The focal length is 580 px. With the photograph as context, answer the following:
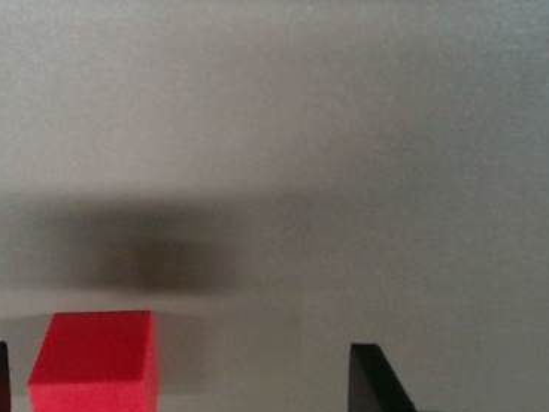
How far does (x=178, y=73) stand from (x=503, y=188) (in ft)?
0.356

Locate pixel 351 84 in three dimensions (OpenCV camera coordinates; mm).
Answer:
(22, -36, 171)

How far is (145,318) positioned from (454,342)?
0.359 ft

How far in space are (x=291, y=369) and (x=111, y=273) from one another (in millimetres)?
74

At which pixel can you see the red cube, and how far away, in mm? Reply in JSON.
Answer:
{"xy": [93, 387], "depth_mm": 173}

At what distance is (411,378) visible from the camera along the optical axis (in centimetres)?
22.2

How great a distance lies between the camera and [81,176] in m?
0.176

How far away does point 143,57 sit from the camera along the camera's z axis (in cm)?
16.2

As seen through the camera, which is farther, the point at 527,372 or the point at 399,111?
the point at 527,372

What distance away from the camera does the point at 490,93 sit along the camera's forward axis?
0.176 m

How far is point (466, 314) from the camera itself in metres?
0.211

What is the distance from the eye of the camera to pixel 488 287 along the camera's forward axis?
20.7 centimetres

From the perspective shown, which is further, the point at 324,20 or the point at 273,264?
the point at 273,264

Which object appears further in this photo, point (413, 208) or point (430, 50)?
point (413, 208)

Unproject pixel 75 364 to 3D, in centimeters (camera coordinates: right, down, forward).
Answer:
(-6.2, 4.9, 17.9)

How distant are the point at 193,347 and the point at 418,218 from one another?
0.294ft

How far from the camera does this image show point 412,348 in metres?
0.216

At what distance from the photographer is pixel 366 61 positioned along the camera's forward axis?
0.169m
